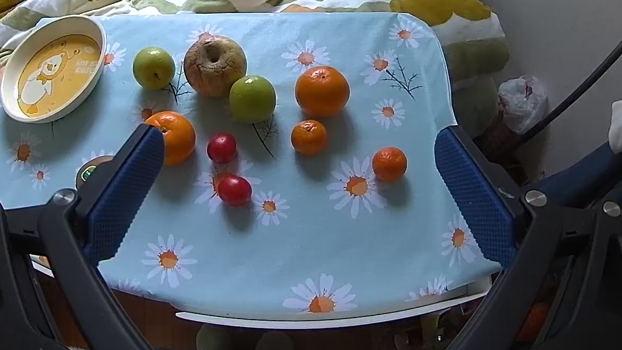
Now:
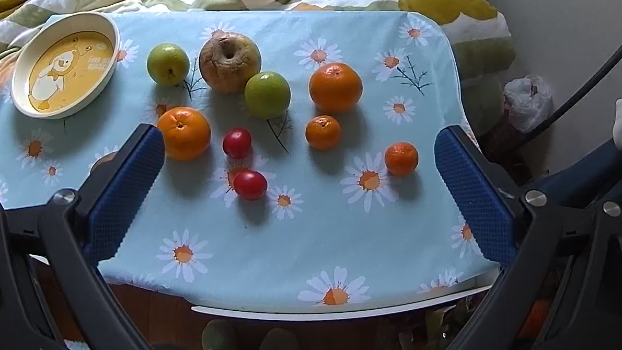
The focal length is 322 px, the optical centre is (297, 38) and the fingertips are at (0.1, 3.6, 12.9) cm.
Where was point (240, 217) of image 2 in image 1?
[224, 223]
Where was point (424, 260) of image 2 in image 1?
[414, 267]
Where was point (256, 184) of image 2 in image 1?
[240, 190]
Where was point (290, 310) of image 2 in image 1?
[275, 317]
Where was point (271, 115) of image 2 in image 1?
[256, 119]
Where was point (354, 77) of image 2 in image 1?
[341, 81]
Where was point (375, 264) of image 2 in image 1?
[362, 271]
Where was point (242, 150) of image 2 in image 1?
[227, 155]
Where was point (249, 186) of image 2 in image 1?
[234, 192]
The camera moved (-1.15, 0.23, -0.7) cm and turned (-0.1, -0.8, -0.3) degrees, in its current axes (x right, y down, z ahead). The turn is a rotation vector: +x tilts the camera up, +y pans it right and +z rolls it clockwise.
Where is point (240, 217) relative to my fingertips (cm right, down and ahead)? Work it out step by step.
In image 1: (224, 223)
Lens distortion: too large to triangulate
Depth by eye ≈ 27.7 cm
Right of the camera ≈ -5.6 cm
Down from the camera ≈ 17.6 cm
Offset = (right, down, depth) - fingertips = (-5.6, 17.6, 27.7) - (0.1, 3.6, 12.9) = (-5.7, 14.0, 14.8) cm
Is that point where the fingertips would close? no
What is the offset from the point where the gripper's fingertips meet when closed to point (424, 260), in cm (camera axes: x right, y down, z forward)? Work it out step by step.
In image 1: (414, 267)
Lens distortion: too large to triangulate
Depth by eye ≈ 23.7 cm
Right of the camera ≈ 12.2 cm
Down from the camera ≈ 21.4 cm
Offset = (right, down, depth) - fingertips = (12.2, 21.4, 23.7) - (0.1, 3.6, 12.9) = (12.1, 17.8, 10.8) cm
Is that point where the fingertips would close? no
